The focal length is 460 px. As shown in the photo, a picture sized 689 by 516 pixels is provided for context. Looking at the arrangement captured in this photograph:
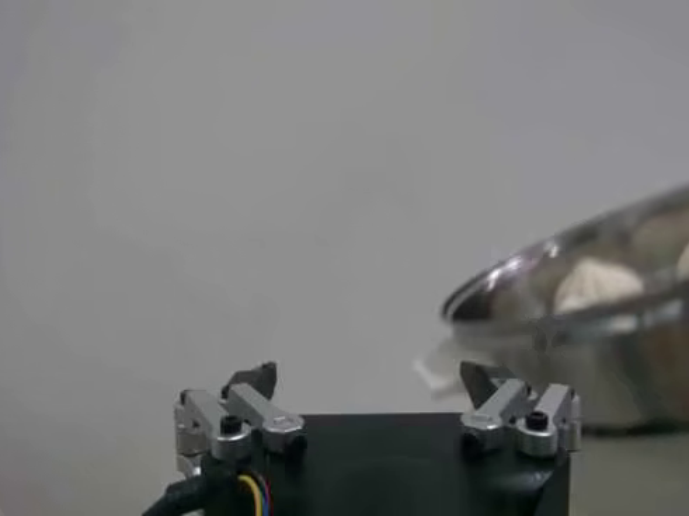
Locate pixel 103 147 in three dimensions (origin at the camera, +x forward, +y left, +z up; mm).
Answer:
(633, 333, 151)

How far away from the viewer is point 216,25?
637mm

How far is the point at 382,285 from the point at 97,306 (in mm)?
403

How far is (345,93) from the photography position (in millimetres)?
649

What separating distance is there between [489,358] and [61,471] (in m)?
0.664

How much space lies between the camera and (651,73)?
0.660 meters

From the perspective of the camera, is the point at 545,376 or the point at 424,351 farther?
the point at 424,351

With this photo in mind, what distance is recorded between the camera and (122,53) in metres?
0.629

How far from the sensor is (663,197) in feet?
1.426

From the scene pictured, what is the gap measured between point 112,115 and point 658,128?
77.5 centimetres

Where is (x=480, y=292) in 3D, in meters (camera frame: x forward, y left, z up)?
(0.431, -0.127, -0.032)

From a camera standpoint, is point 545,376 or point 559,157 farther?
point 559,157

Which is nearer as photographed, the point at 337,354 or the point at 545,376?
the point at 545,376

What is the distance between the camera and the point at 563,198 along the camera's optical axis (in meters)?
0.667

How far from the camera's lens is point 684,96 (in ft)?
2.166

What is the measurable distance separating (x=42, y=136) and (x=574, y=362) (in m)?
0.695

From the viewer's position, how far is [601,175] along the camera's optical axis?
2.186ft

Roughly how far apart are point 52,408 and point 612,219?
0.754m

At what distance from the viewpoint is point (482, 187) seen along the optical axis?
663mm

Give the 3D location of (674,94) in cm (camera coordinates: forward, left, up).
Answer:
(66.1, -47.6, 23.6)

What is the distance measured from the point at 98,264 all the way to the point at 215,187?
0.641ft
